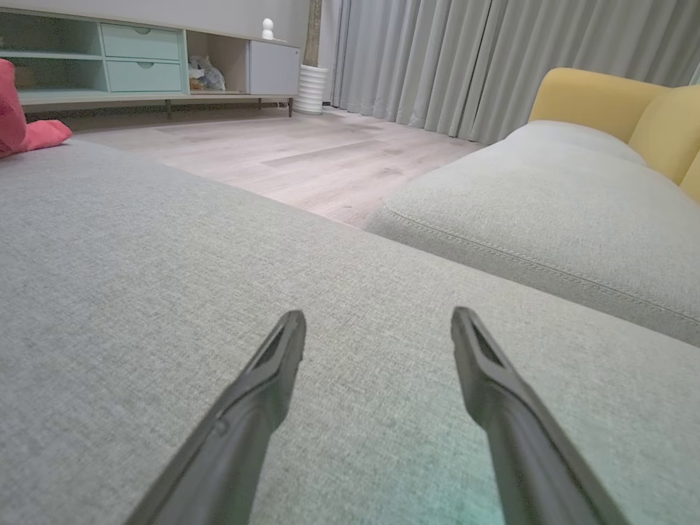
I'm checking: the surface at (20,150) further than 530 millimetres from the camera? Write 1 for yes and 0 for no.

0

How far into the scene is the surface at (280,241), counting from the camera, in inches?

Maybe 9.4 inches.

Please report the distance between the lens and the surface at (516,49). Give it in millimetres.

Roughly 2919 millimetres.

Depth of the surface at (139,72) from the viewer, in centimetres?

The surface at (139,72) sits about 187.0 centimetres away.

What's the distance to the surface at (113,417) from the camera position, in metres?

The surface at (113,417) sits about 0.109 metres away.

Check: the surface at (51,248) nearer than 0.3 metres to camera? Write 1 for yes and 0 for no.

1

